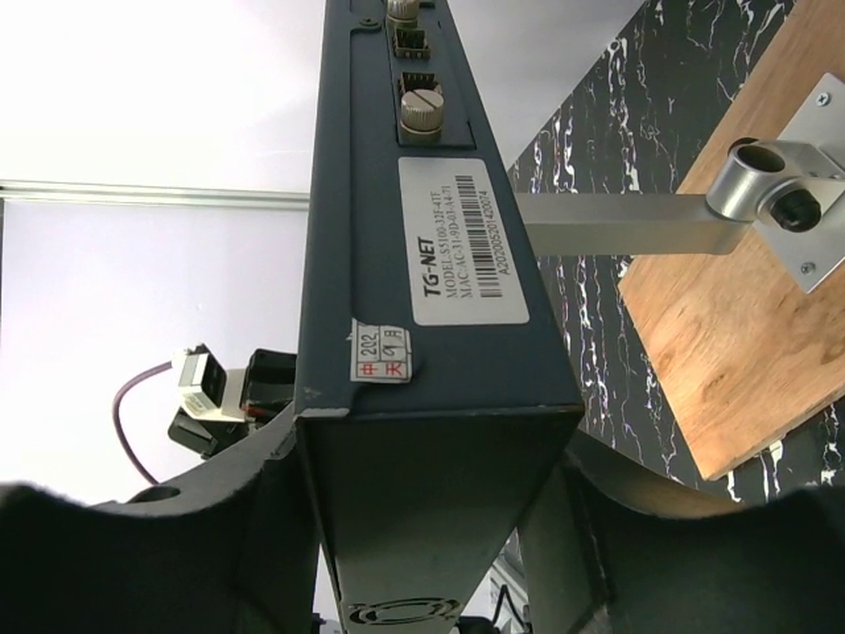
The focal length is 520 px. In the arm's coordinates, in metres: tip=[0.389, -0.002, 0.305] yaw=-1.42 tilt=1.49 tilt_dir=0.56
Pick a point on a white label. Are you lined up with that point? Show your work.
White label: pixel (465, 278)
Spot straight below the gripper: right of the picture
Offset right in the picture ≈ 0.066 m, ignoring height (the point only appears left of the landing spot because of the viewpoint)
Offset up in the picture ≈ 0.009 m
Picture right, in the arm's axes = (cos(yaw), sin(yaw)) = (cos(-1.42), sin(-1.42)) = (0.150, -0.989)
Picture up, in the arm's axes = (-sin(yaw), cos(yaw)) = (0.989, 0.150)
Move = offset right · picture right + offset up · picture up = 0.066 · (0.150, -0.989) + 0.009 · (0.989, 0.150) = (0.019, -0.064) m
New position = tip + move = (0.389, -0.002) + (0.019, -0.064) = (0.408, -0.066) m
Length of the move = √(0.019² + (-0.064)²) = 0.067 m
Lined up (within 0.02 m)? 0.067 ≥ 0.02, so no
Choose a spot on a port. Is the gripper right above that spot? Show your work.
Port: pixel (409, 40)
Spot straight below the gripper: right of the picture
Offset right in the picture ≈ 0.029 m, ignoring height (the point only appears left of the landing spot because of the viewpoint)
Offset up in the picture ≈ 0.097 m
Picture right, in the arm's axes = (cos(yaw), sin(yaw)) = (cos(-1.42), sin(-1.42)) = (0.150, -0.989)
Picture up, in the arm's axes = (-sin(yaw), cos(yaw)) = (0.989, 0.150)
Move = offset right · picture right + offset up · picture up = 0.029 · (0.150, -0.989) + 0.097 · (0.989, 0.150) = (0.100, -0.014) m
New position = tip + move = (0.389, -0.002) + (0.100, -0.014) = (0.489, -0.016) m
Length of the move = √(0.100² + (-0.014)²) = 0.101 m
Lined up (within 0.02 m)? 0.101 ≥ 0.02, so no
